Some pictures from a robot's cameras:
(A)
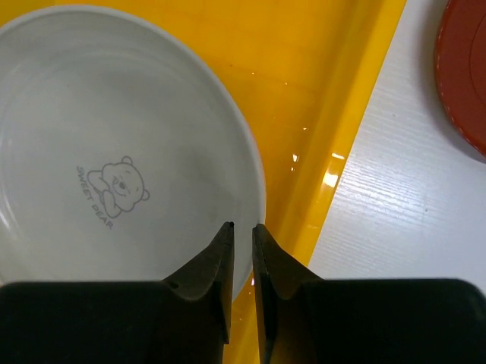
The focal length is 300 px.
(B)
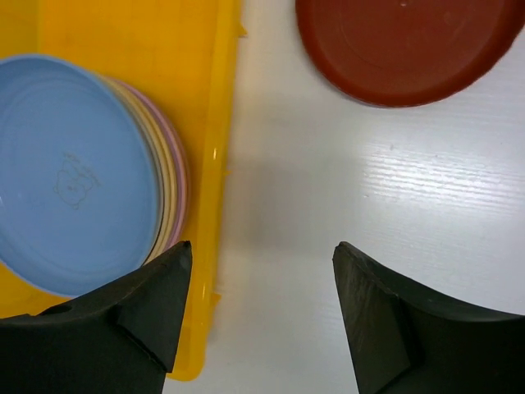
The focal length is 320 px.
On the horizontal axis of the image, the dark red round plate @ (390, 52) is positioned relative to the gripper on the right.
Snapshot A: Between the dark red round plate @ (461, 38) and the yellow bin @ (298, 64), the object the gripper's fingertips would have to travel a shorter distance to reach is the yellow bin.
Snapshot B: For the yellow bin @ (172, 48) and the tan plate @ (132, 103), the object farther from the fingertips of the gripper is the yellow bin.
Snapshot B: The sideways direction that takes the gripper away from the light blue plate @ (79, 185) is right.
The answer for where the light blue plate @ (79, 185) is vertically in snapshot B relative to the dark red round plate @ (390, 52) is down.
